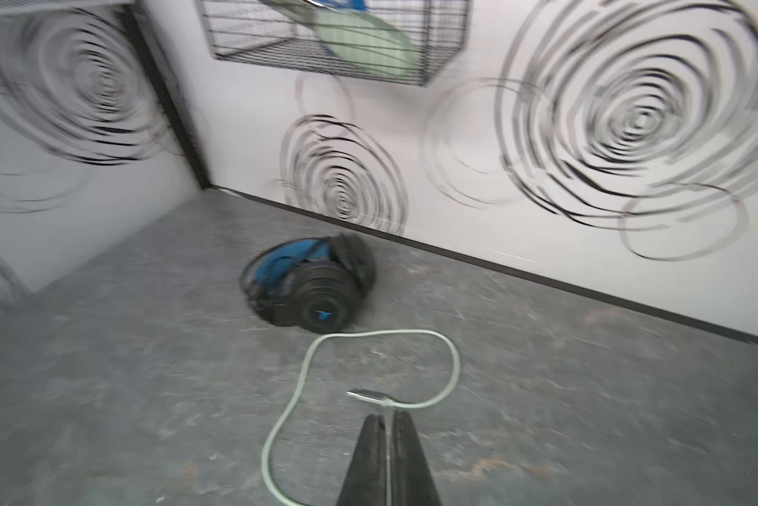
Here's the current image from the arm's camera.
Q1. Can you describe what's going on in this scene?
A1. A black and blue headset and a pale green cable with a metal connector lie on a mottled grey surface. Behind them are white walls decorated with black concentric circles, with a dark wire basket at the top holding a pale green item. The dark tips of a gripper point in from the bottom edge.

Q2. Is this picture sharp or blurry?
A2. Somewhat blurry, especially towards the edges.

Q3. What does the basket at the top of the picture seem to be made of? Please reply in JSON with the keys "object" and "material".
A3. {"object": "basket", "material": "dark metal wire"}

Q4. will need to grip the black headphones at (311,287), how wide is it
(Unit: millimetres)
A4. 209

